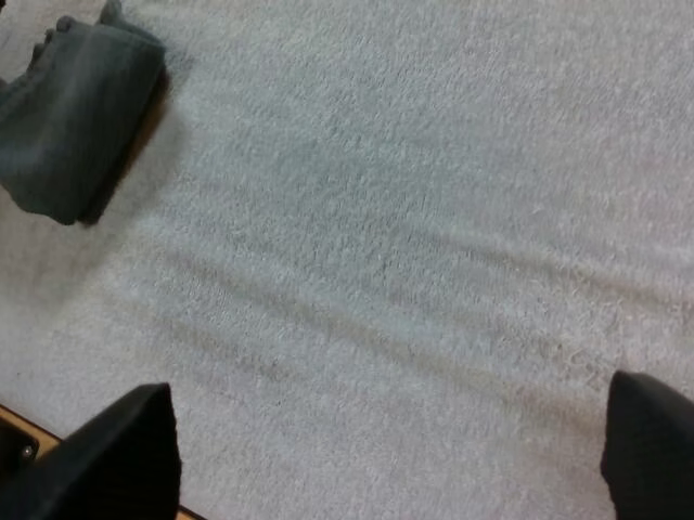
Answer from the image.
In this picture, how far from the camera is the towel at (x=77, y=120)? In meters, please. Reply in plain English.
The towel at (x=77, y=120) is at a depth of 0.522 m.
What is the Euclidean distance between the spot at pixel (x=86, y=209) and the towel at (x=77, y=120)? In meters, please. Reply in plain English.
Going straight from the spot at pixel (x=86, y=209) to the towel at (x=77, y=120) covers 0.070 m.
the depth at the spot at pixel (x=86, y=209)? In meters, please. Reply in plain English.
The distance from the camera to the spot at pixel (x=86, y=209) is 0.540 m.
Is the spot at pixel (x=555, y=359) more than 0.7 m from where the picture was taken?
nope
I want the one farther from the camera, the spot at pixel (x=606, y=330) or the spot at pixel (x=52, y=431). Reply in plain English.
Comparing how far the spot at pixel (x=606, y=330) and the spot at pixel (x=52, y=431) are from the camera, the farther is the spot at pixel (x=52, y=431).
Kindly provide the distance between the spot at pixel (x=670, y=376) and the spot at pixel (x=645, y=229). In meters, please. Reply in plain English.
The Euclidean distance from the spot at pixel (x=670, y=376) to the spot at pixel (x=645, y=229) measures 0.080 m.
